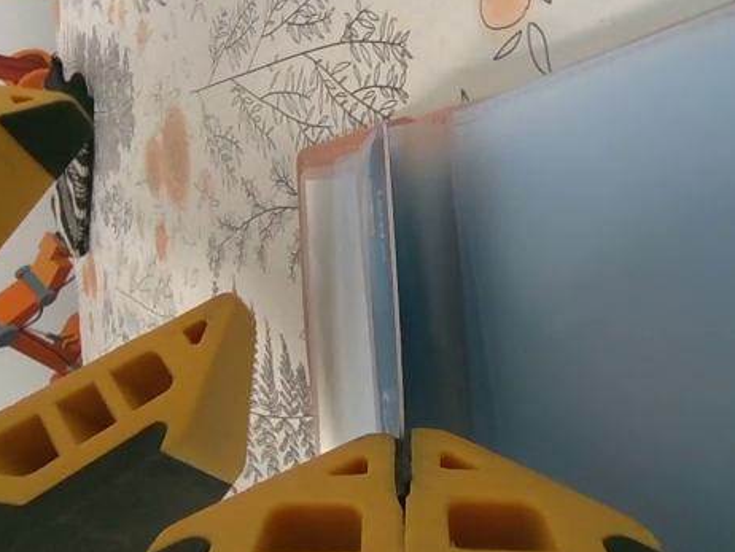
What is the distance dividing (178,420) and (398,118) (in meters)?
0.078

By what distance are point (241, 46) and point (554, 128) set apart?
0.485ft

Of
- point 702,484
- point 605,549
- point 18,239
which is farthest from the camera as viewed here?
point 18,239

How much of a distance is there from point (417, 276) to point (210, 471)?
0.061m

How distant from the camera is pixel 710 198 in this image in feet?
0.246

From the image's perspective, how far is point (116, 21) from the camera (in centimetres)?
36.2

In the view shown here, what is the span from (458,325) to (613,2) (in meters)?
0.062

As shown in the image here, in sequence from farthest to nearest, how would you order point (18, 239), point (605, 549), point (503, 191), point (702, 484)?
point (18, 239)
point (503, 191)
point (702, 484)
point (605, 549)

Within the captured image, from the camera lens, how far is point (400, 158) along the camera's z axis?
121 millimetres

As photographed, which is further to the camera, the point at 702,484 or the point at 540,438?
the point at 540,438

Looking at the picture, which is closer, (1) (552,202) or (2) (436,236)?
(1) (552,202)

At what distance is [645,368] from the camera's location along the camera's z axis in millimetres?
86

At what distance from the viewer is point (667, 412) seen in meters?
0.085

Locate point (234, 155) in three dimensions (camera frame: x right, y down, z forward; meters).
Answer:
(-0.048, -0.044, 0.227)

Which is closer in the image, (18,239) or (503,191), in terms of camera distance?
(503,191)

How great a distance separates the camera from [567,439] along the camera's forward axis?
0.101m

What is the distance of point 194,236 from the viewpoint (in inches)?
10.99

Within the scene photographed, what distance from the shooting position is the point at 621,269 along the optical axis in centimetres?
8.7

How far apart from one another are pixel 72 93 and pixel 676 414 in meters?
0.475

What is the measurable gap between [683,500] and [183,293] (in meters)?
0.256

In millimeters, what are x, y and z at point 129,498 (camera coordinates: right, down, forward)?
(-44, 41, 122)

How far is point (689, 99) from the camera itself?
0.075m

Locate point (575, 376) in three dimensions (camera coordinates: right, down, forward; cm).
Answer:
(3.3, 1.6, 9.8)
